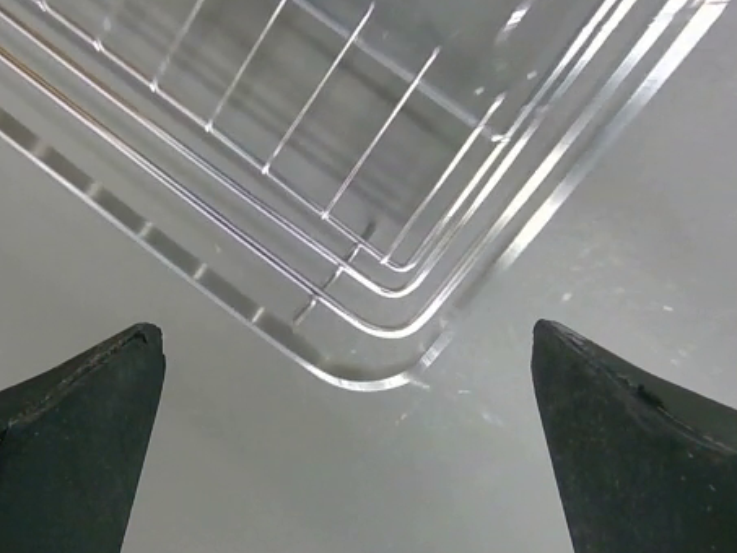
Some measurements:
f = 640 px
**Tell me how far it is between point x=287, y=303 and point x=736, y=433. Give it in metres. Roughly is fine.**
~0.23 m.

**Is point x=13, y=275 less than 0.2 m out from the lens? Write 1 for yes and 0 for no.**
0

**Compared with point x=498, y=454, is point x=710, y=509 farther from the camera? Write 1 for yes and 0 for no.**
0

**Please compute the straight-line distance between point x=710, y=509 and point x=324, y=435. Give it in metres. Roughly is fine.**
~0.24 m.

**Along the viewing direction, how far away is point x=287, y=303? Give it in metres. Roughly is fine.**
~0.29 m.

